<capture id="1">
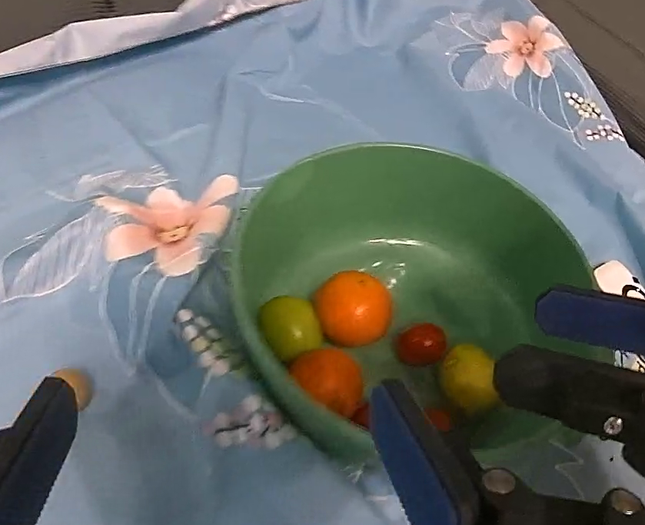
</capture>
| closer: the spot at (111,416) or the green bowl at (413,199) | the spot at (111,416) |
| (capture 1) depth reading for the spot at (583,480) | 23.6 centimetres |
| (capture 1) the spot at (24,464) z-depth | 6.9 centimetres |
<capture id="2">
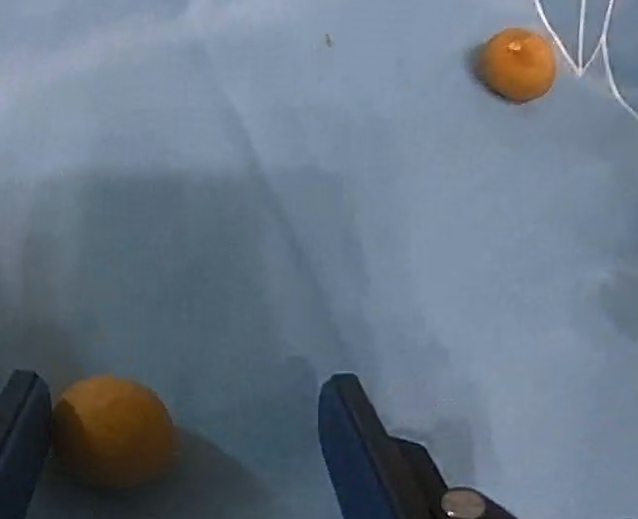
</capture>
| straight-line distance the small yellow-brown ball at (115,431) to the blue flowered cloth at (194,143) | 9.1 centimetres |
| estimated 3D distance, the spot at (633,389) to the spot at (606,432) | 1.7 centimetres |
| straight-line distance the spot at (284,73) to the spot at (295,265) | 7.0 centimetres |
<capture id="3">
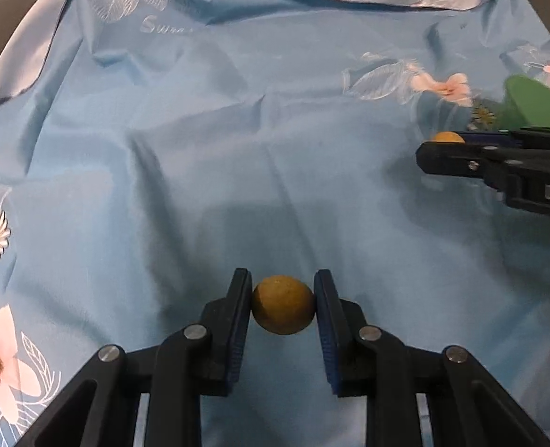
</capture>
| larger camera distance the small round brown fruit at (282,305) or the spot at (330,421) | the spot at (330,421) |
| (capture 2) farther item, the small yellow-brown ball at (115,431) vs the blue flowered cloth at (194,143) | the blue flowered cloth |
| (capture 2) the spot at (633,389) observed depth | 15.8 centimetres |
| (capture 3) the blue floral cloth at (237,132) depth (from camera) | 22.1 centimetres |
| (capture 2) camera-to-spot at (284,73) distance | 19.0 centimetres |
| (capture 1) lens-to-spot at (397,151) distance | 30.1 centimetres |
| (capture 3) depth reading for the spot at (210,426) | 12.3 centimetres |
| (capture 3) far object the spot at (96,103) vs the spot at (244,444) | the spot at (96,103) |
